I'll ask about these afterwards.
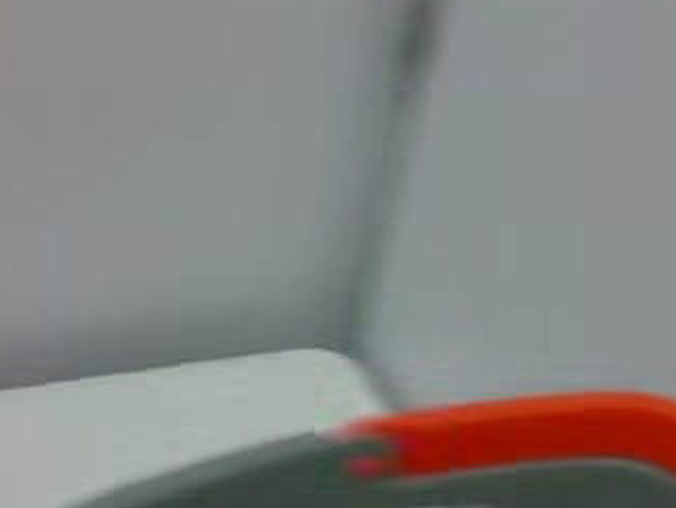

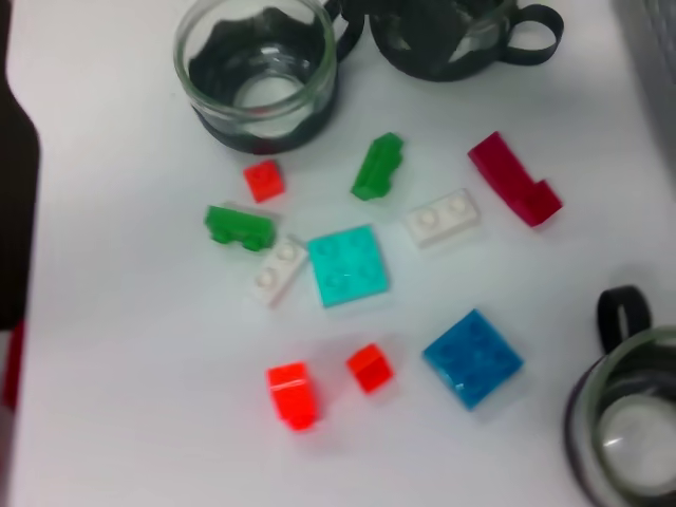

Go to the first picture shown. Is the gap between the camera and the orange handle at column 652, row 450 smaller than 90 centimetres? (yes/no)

Yes.

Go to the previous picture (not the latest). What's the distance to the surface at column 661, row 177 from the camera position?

Approximately 56.0 centimetres.

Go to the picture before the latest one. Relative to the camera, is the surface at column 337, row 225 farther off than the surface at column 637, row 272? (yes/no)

Yes.

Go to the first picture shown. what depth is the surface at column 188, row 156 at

Approximately 67.6 centimetres.

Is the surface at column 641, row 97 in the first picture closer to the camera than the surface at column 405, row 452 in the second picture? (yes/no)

No.

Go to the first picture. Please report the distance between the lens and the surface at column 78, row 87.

Approximately 63.0 centimetres.

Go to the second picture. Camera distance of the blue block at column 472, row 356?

Approximately 27.8 centimetres.

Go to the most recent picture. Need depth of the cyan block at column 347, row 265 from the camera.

Approximately 29.9 centimetres.

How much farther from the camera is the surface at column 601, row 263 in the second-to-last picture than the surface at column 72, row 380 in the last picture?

31.1 centimetres.

